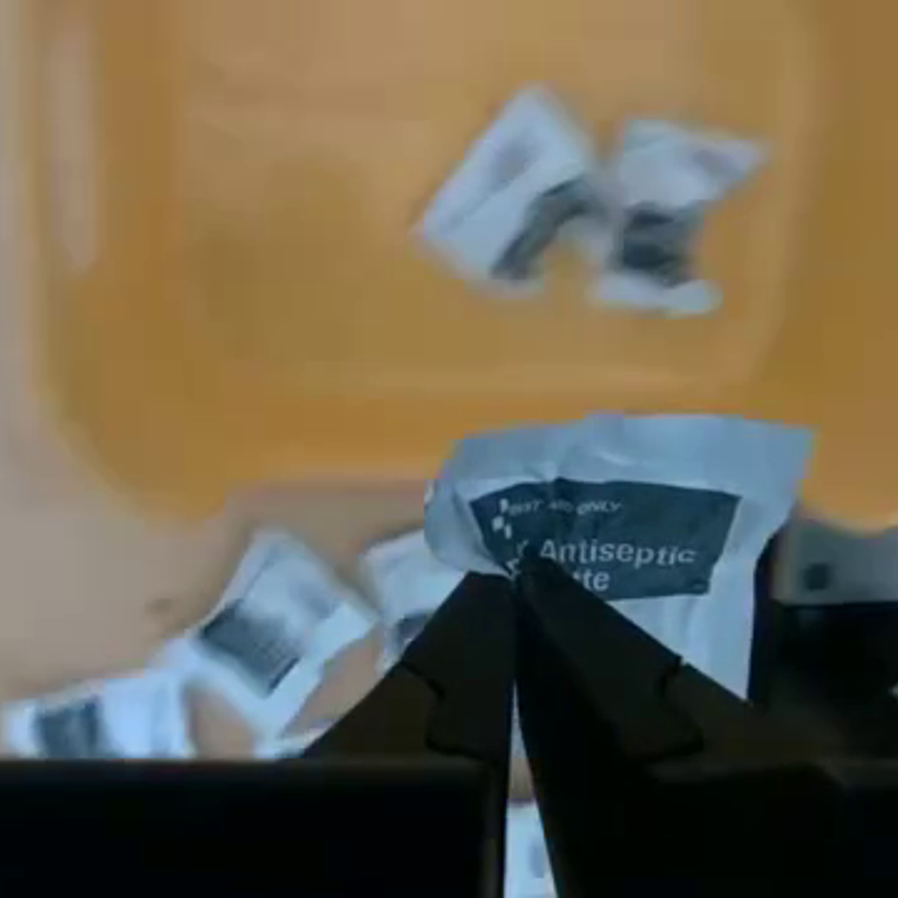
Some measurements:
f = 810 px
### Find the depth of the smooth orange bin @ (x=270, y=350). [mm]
I'd estimate 231 millimetres.

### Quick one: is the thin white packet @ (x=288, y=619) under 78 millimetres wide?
Yes

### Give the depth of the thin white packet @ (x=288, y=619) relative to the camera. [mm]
The thin white packet @ (x=288, y=619) sits about 257 millimetres away.

